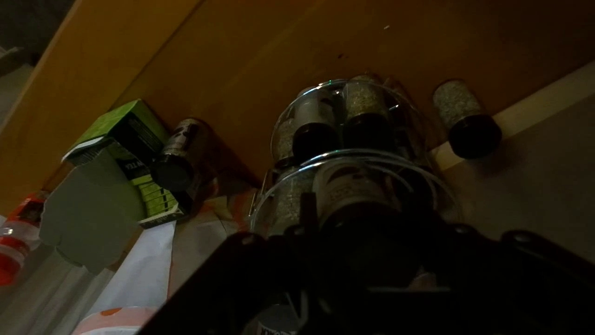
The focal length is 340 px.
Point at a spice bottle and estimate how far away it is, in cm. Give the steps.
Position in the image: (474, 129)
Edges: (448, 132), (480, 107)
Size in the image = √((480 − 448)² + (132 − 107)²) = 41 px
Actual size ≈ 3.7 cm
Distance from the camera = focal length × actual size / size in the image = 340 × 3.7 / 41 = 30.7 cm
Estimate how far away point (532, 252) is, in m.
0.11
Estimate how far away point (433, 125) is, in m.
0.41
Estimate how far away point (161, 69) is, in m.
0.39
